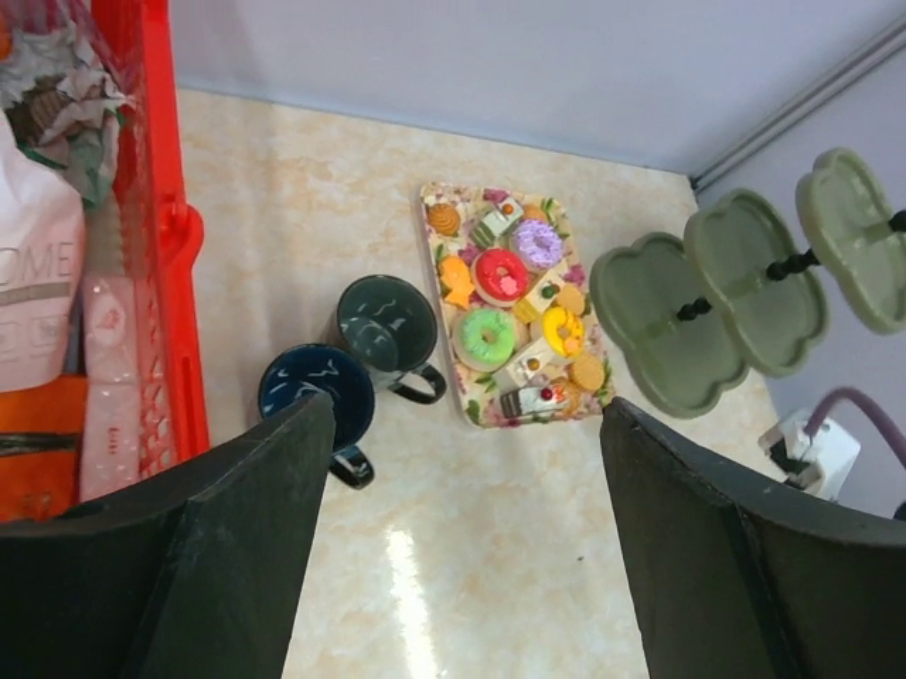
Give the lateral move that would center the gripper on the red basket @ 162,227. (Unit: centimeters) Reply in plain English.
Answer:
Just about 14.0 cm to the left.
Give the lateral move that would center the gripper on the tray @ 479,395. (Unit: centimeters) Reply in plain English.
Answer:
Just about 1.6 cm to the right.
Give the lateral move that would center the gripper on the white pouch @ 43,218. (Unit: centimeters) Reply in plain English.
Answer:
Just about 20.5 cm to the left.
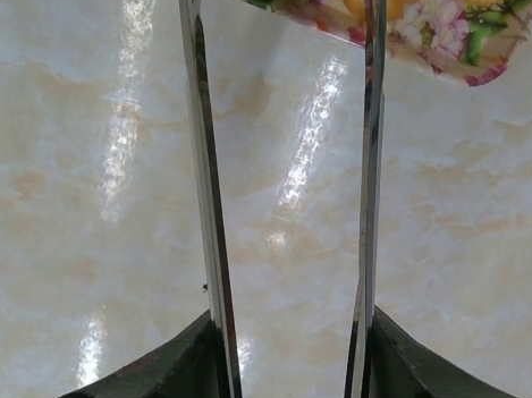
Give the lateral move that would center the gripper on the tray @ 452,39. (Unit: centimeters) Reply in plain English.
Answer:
Just about 7.1 cm to the right.
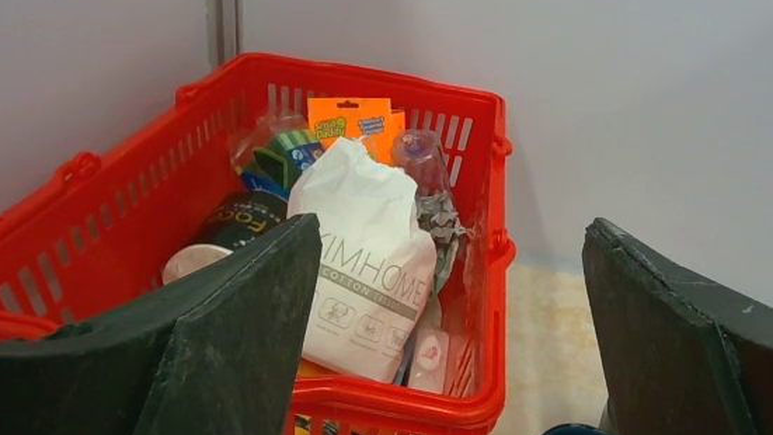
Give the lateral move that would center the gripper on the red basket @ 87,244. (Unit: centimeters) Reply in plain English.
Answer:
Just about 26.4 cm to the left.
